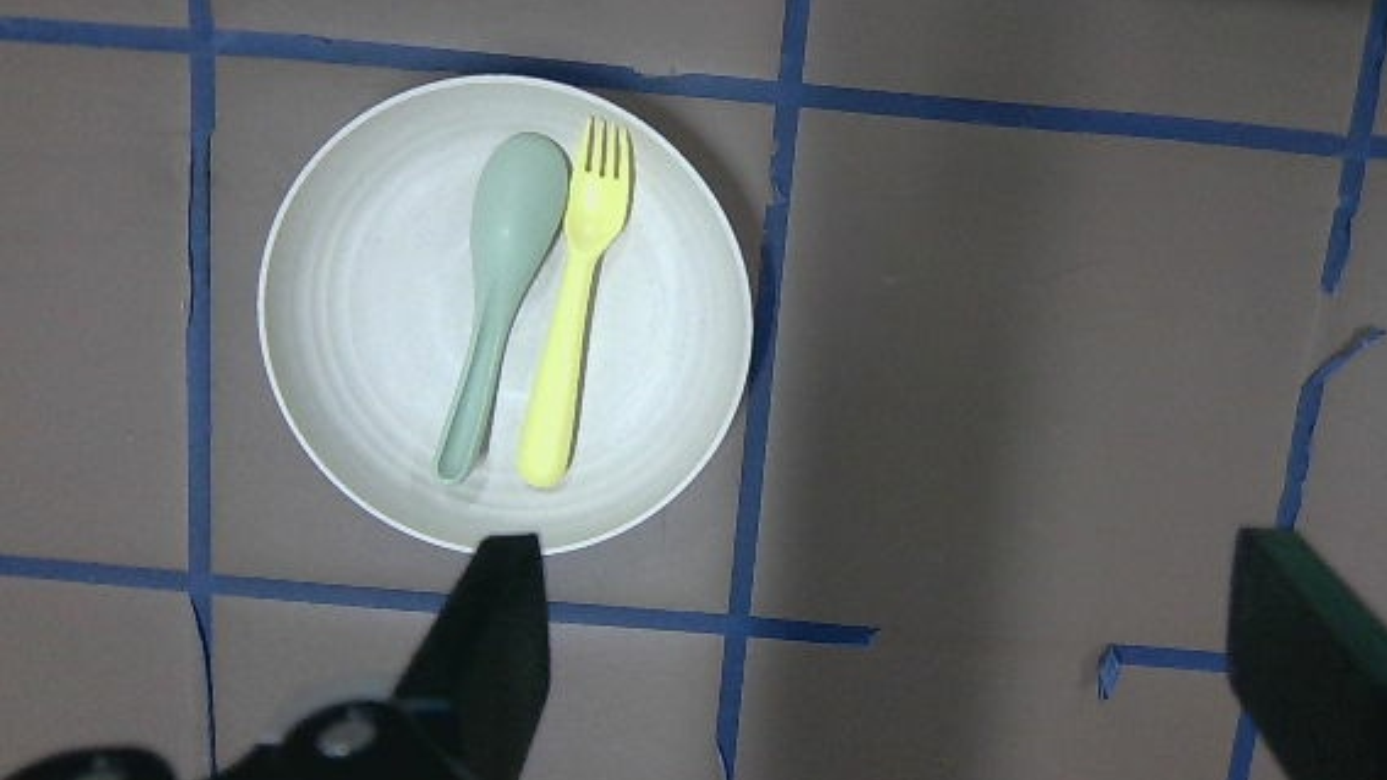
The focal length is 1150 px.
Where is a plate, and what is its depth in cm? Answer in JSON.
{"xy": [365, 314], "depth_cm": 48.7}
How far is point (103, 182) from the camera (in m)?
0.48
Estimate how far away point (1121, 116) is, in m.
0.47
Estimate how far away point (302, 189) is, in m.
0.46
